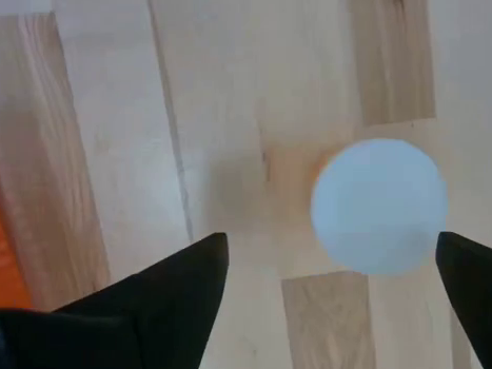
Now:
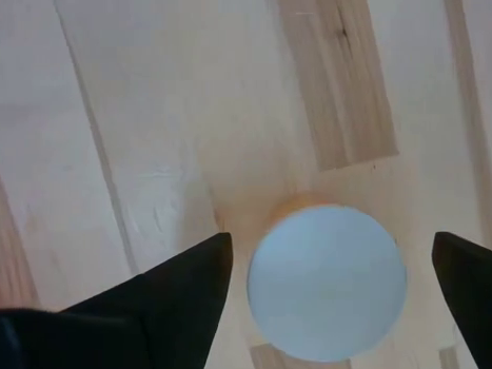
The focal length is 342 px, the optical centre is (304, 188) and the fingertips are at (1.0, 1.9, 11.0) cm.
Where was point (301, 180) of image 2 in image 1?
[346, 132]
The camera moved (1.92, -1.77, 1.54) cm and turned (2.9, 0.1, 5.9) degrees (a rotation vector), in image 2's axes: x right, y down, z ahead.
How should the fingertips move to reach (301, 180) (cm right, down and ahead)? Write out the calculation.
In image 1: (346, 132)
Lens distortion: small
Without the rotation = (346, 132) rotated by (-2.9, -0.1, -5.9) degrees = (340, 146)
Shift in x = 340 - 301 = 39 px
Pixels from centre = 340 - 304 = 36 px
Depth = (focal length * move right - pixels from centre * move ahead) / shift = (342 * 1.92 - 36 * 1.54) / 39 = (656.64 - 55.44) / 39 = 601.2 / 39 = 15.4 cm
Right of the camera = (x - centre x) * depth / focal length = (301 - 304) * 15.4 / 342 = -0.1 cm
Down from the camera = (y - centre y) * depth / focal length = (180 - 188) * 15.4 / 342 = -0.4 cm
From the fingertips = (right, down, depth) - fingertips = (-0.1, -0.4, 15.4) - (1.0, 1.9, 11.0) = (-1.1, -2.3, 4.4) cm
If I closed now, would that point be between the fingertips? no
